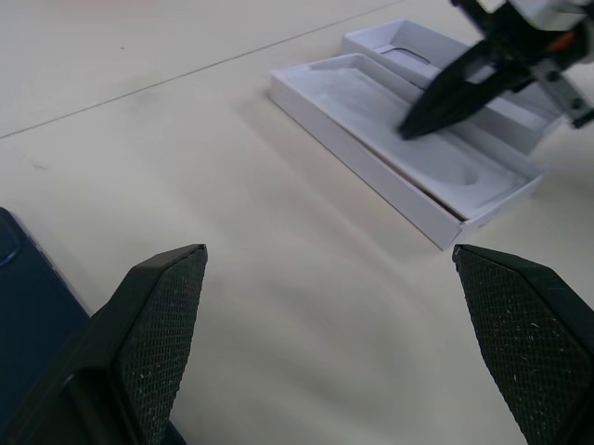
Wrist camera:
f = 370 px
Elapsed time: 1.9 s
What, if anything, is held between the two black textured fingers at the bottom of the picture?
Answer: The two black textured fingers are not holding anything between them.
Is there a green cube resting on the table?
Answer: No, there is no green cube on the table.
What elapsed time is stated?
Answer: The stated elapsed time is 1.9 s.
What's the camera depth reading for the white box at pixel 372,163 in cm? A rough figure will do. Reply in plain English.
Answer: About 23 centimetres from the camera.
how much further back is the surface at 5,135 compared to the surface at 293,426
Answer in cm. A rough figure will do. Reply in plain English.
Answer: It's 10 centimetres deeper.
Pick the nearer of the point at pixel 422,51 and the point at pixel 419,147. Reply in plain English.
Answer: Looks like the point at pixel 419,147.
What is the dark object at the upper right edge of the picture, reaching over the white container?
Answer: A robotic gripper or hand
